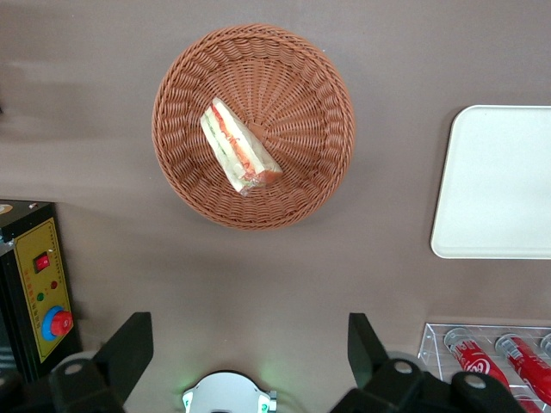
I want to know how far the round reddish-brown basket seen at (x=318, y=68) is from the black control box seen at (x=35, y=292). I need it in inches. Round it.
22 inches
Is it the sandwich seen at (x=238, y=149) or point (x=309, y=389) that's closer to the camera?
the sandwich seen at (x=238, y=149)
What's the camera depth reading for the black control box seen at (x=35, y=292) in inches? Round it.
21 inches
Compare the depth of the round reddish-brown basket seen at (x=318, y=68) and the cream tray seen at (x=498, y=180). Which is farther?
the cream tray
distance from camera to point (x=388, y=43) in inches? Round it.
19 inches
